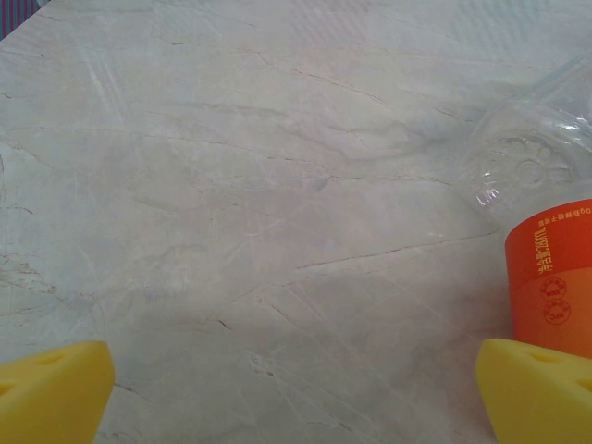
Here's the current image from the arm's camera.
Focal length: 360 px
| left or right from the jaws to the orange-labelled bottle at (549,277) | right |
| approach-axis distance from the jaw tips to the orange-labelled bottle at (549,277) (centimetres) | 2.5 |
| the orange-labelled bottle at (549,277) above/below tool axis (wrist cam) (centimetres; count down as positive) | -0.8 |
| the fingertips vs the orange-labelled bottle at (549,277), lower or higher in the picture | lower |
